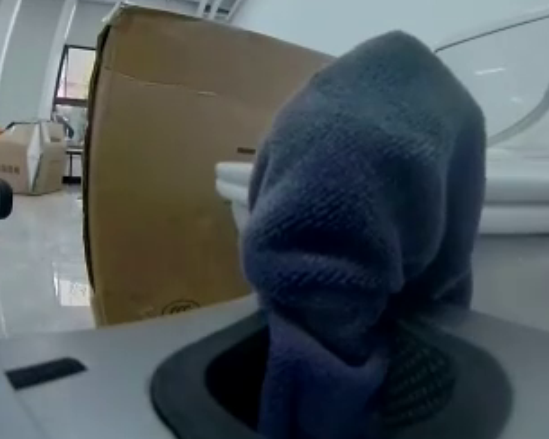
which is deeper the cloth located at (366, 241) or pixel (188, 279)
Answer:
pixel (188, 279)
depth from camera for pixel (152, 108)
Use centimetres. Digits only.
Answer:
38.8
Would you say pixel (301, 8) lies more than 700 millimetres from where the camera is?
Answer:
yes
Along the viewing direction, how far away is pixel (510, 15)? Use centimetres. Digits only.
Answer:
39.4
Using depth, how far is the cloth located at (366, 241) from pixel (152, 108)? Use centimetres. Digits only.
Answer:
41.9
